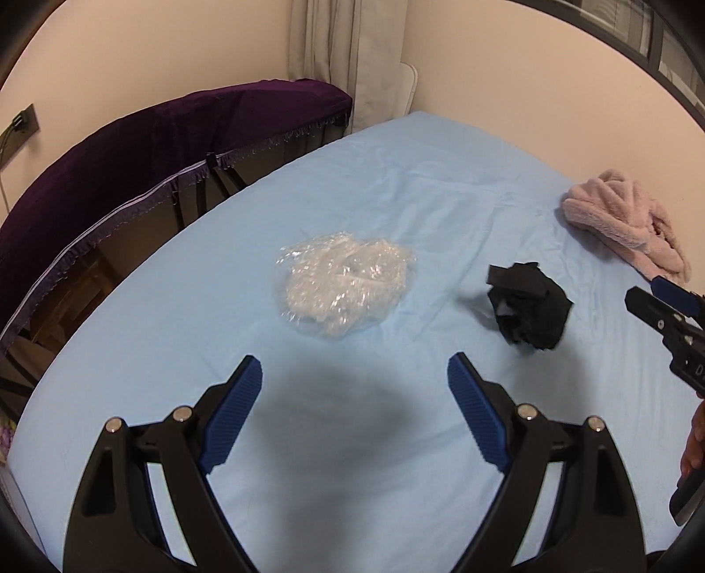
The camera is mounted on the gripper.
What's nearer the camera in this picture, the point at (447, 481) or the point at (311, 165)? Checking the point at (447, 481) against the point at (311, 165), the one with less depth is the point at (447, 481).
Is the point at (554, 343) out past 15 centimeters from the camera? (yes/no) yes
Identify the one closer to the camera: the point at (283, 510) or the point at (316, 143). In the depth comparison of the point at (283, 510) and the point at (316, 143), the closer one is the point at (283, 510).
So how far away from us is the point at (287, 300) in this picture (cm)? Relative to the camera, the point at (287, 300) sits at a depth of 23.9 centimeters.
